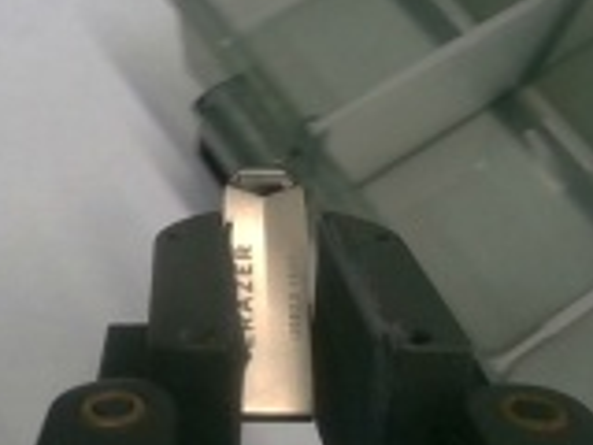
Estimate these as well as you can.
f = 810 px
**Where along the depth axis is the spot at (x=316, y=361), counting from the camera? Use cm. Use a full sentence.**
From where the picture was taken, the spot at (x=316, y=361) is about 9.5 centimeters away.

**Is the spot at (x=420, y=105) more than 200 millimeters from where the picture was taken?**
No.

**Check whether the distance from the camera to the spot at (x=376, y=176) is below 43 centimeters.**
Yes.

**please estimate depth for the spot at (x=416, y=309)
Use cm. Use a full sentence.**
Along the camera's viewing axis, the spot at (x=416, y=309) is 8.1 centimeters out.

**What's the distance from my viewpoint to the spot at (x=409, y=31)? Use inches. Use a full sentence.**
The distance between the lens and the spot at (x=409, y=31) is 7.7 inches.

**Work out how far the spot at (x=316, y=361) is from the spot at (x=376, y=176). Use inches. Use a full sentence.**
distance from the spot at (x=316, y=361) to the spot at (x=376, y=176) is roughly 3.6 inches

